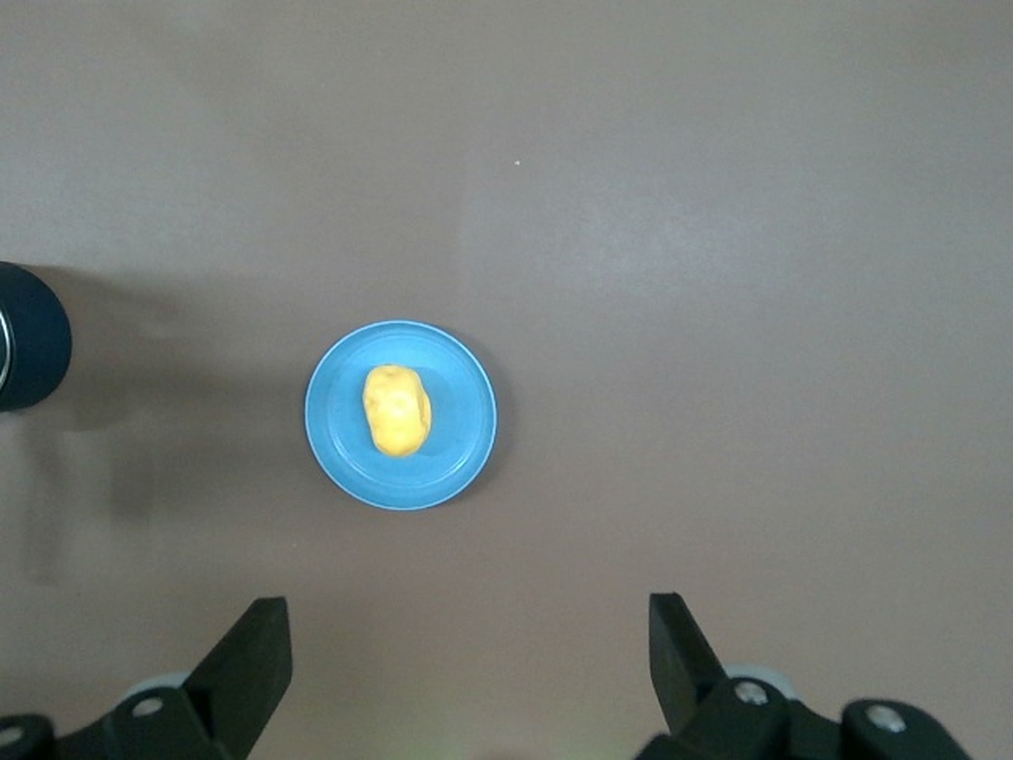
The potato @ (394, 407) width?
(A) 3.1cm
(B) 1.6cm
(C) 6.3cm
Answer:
(C)
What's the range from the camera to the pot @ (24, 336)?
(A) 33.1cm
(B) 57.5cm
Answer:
(B)
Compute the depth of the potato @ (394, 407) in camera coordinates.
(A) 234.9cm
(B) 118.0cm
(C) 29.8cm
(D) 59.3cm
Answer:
(D)
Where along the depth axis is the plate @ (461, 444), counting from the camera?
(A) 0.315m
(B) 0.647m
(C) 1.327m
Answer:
(B)
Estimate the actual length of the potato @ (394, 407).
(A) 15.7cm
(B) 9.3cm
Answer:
(B)
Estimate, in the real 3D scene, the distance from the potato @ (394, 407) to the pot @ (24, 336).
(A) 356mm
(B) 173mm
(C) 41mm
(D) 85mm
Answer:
(A)
